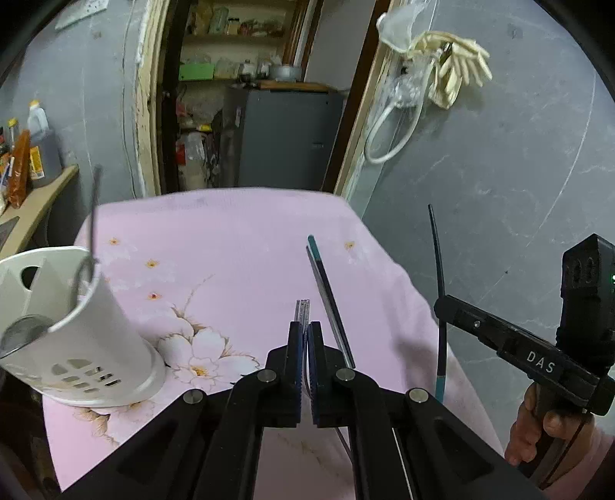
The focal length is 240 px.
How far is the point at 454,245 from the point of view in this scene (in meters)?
0.60

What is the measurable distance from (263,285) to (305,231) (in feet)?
0.39

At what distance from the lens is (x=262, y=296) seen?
0.809ft

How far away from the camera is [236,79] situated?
3.722 ft

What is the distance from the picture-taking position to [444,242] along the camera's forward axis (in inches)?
25.10

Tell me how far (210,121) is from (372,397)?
1.89 m

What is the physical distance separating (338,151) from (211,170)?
1.01m

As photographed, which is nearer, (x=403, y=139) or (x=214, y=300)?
(x=214, y=300)

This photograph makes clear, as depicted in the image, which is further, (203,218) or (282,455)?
(203,218)

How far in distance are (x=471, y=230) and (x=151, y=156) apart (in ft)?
3.04

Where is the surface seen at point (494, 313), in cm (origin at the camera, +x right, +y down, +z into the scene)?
(53.2, 12.7, 49.5)

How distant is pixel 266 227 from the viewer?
0.32m

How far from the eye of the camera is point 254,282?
256 mm

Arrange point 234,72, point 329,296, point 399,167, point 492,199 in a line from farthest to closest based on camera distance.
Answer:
1. point 234,72
2. point 399,167
3. point 492,199
4. point 329,296

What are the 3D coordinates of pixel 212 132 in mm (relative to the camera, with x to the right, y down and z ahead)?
(-629, -937, 1351)

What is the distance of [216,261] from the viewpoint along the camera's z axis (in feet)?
0.86

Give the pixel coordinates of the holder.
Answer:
(77, 327)

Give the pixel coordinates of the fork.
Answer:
[303,312]

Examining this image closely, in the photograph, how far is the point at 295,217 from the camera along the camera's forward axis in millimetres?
353
